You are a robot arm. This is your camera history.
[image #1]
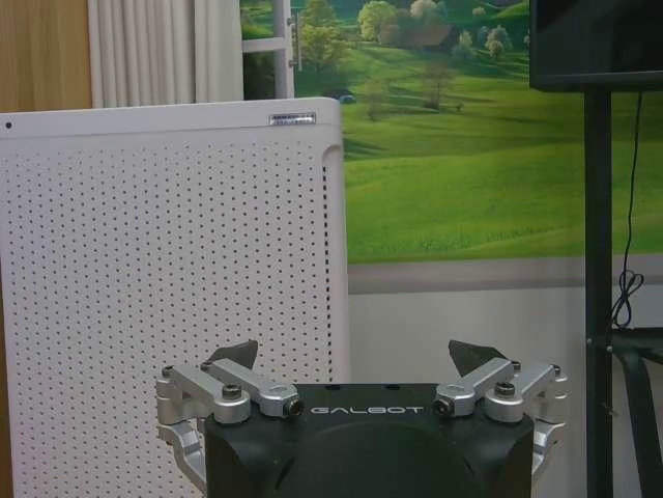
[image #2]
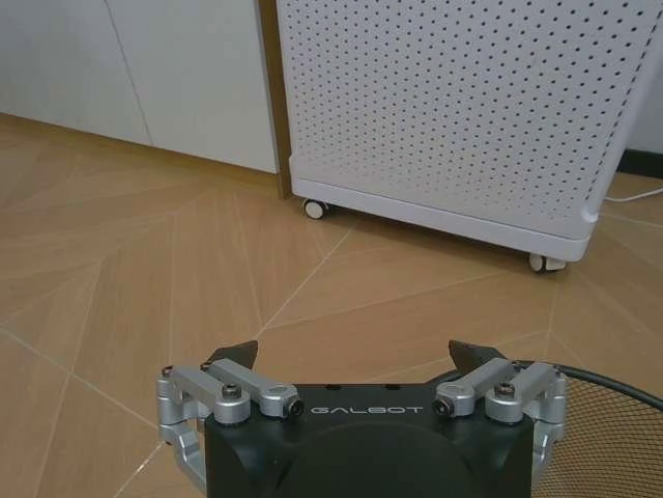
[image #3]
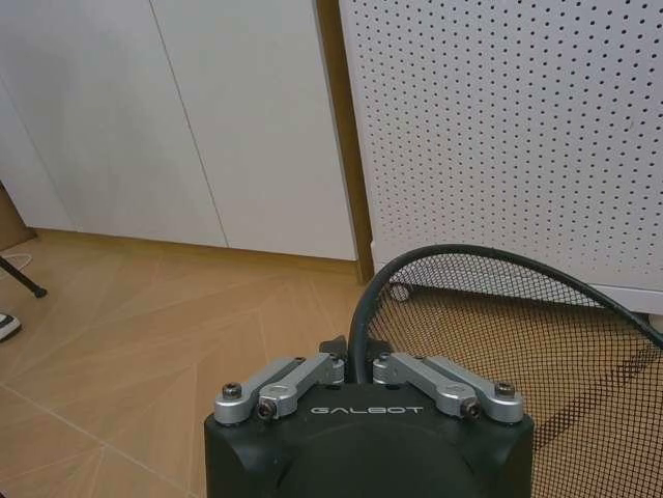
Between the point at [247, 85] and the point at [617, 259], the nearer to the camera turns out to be the point at [617, 259].
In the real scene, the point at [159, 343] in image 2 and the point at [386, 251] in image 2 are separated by 17.2 in, point to point.
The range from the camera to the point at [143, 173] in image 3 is 44.8 in.
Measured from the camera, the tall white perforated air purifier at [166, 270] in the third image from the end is 24.6 in away.
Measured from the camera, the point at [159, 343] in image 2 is 25.1 in away.
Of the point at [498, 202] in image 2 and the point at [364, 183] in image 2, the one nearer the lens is the point at [498, 202] in image 2.
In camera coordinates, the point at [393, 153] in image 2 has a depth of 27.8 in.
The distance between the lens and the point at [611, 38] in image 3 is 19.8 in.
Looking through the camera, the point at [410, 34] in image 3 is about 24.1 in away.
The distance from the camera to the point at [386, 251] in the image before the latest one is 31.6 in.
